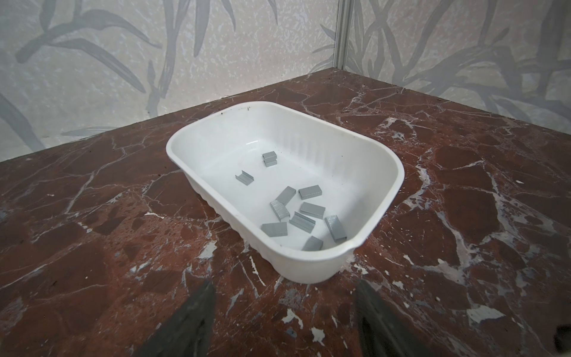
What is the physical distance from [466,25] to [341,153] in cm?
47.2

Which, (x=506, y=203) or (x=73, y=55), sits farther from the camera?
(x=73, y=55)

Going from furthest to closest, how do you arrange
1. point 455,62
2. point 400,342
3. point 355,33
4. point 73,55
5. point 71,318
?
point 355,33
point 455,62
point 73,55
point 71,318
point 400,342

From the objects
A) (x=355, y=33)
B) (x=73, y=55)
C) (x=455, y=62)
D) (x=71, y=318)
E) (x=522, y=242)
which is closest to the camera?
(x=71, y=318)

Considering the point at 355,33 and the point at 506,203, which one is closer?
the point at 506,203

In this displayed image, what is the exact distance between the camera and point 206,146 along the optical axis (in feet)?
0.934

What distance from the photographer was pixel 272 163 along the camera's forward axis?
29.6 centimetres

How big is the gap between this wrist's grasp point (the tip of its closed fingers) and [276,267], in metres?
0.080

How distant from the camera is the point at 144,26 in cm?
39.8

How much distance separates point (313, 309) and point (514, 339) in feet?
0.479

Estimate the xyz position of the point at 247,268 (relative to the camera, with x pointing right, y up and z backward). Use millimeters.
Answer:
(-35, -81, -192)

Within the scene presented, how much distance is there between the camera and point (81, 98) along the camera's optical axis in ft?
1.286

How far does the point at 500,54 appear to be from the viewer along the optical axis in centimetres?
41.5

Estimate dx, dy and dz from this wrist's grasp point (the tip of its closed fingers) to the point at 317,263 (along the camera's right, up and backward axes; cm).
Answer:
(2.3, -0.3, -4.2)

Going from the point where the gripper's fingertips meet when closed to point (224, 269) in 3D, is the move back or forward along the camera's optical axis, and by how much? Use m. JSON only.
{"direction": "forward", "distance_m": 0.098}

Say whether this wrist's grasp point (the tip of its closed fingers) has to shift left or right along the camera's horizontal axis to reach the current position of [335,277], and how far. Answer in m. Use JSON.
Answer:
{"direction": "right", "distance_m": 0.047}

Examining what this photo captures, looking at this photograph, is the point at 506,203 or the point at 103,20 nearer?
the point at 506,203

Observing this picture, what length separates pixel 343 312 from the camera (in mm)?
162

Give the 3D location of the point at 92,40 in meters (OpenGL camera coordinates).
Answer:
(-0.352, 0.234, -0.365)

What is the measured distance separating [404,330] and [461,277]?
0.559 feet

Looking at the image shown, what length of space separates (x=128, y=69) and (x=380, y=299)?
0.551 m

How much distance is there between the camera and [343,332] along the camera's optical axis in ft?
0.501

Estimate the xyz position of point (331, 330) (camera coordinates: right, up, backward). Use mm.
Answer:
(36, -110, -154)

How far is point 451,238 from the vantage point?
0.206 meters

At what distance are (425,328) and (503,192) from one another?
0.211 m

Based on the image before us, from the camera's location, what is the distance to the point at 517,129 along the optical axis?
1.154ft

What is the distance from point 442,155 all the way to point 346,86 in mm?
311
